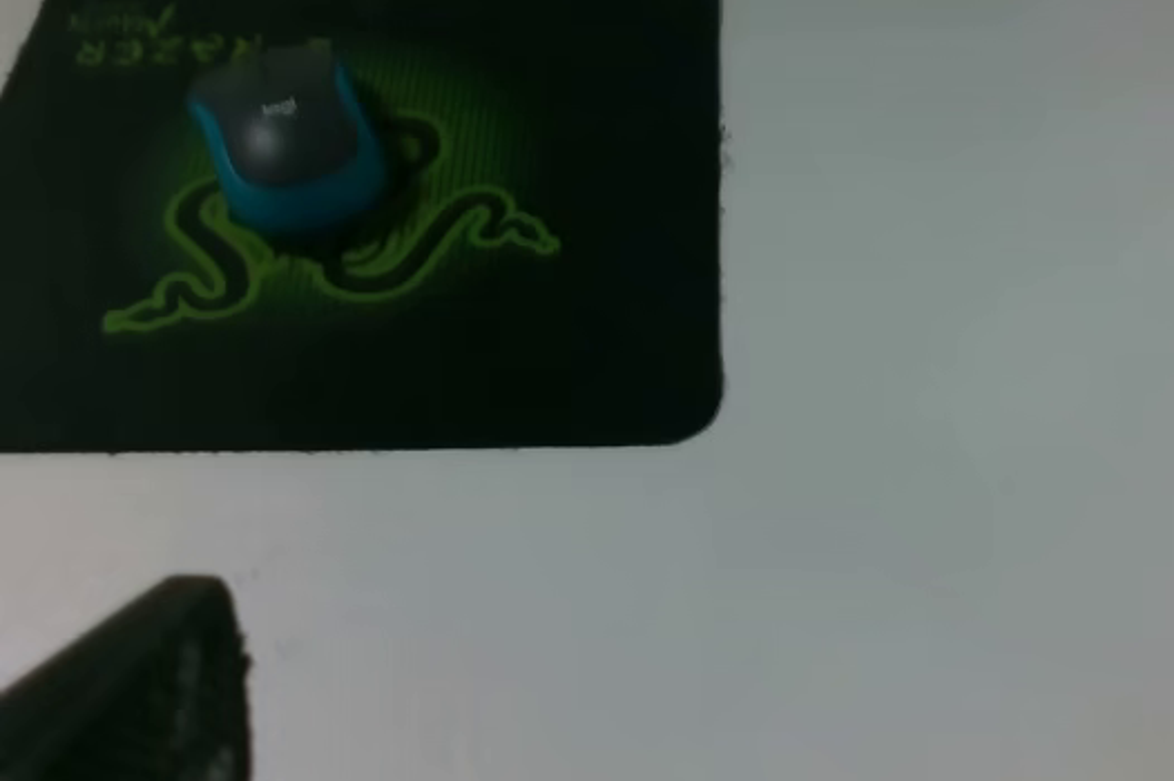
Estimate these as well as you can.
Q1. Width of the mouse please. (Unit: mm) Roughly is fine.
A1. Just about 53 millimeters.

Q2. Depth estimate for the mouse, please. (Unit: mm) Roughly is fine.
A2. The depth is 453 millimeters.

